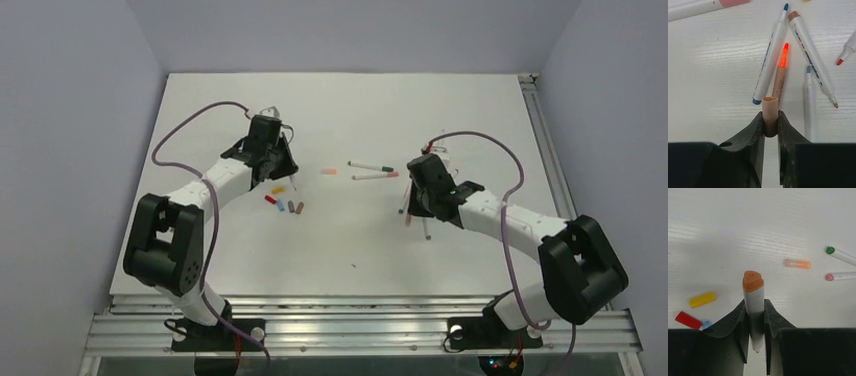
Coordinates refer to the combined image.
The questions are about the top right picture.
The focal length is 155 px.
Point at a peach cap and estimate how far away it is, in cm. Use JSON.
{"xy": [770, 103], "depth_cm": 11.9}
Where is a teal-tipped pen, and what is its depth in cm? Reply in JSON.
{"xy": [809, 102], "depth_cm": 17.6}
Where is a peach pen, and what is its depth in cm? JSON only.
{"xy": [781, 76], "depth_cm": 17.0}
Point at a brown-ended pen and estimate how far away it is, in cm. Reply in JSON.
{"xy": [809, 51], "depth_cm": 16.1}
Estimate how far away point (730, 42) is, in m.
0.18
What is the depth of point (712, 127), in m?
0.21
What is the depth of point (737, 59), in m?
0.18
